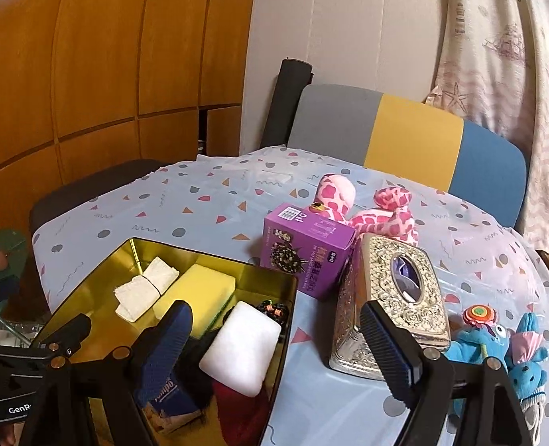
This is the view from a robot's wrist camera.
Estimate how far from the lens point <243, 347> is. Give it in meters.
approx. 0.201 meters
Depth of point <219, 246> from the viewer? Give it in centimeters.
approx. 42.8 centimeters
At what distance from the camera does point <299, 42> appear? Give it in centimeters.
approx. 110.6 centimeters
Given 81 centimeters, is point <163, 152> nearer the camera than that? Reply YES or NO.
NO
